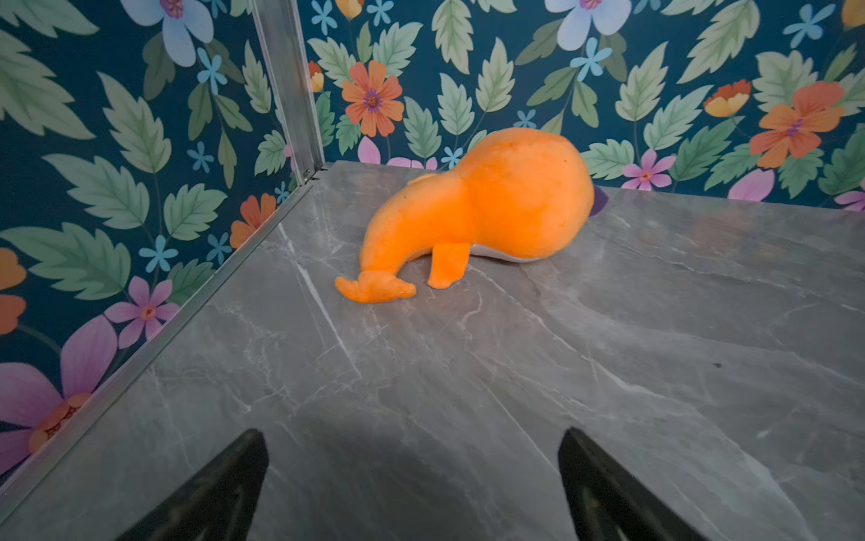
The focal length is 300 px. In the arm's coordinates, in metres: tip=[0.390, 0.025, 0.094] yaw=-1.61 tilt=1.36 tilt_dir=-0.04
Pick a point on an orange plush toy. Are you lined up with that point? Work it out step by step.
Orange plush toy: pixel (506, 207)
Going straight down, the gripper lands at: (417, 526)
Gap right in the picture ≈ 0.068 m
Gap up in the picture ≈ 0.166 m
Picture right, in the arm's axes = (cos(yaw), sin(yaw)) = (cos(-1.61), sin(-1.61)) = (-0.039, -0.999)
Picture up, in the arm's axes = (-sin(yaw), cos(yaw)) = (0.999, -0.039)
Move = gap right × picture right + gap up × picture up = 0.068 × (-0.039, -0.999) + 0.166 × (0.999, -0.039) = (0.163, -0.074) m
Goal = tip + move = (0.390, 0.025) + (0.163, -0.074) = (0.553, -0.049) m
Length of the move = √(0.163² + (-0.074)²) = 0.179 m
Lined up (within 0.02 m)? 0.179 ≥ 0.02, so no
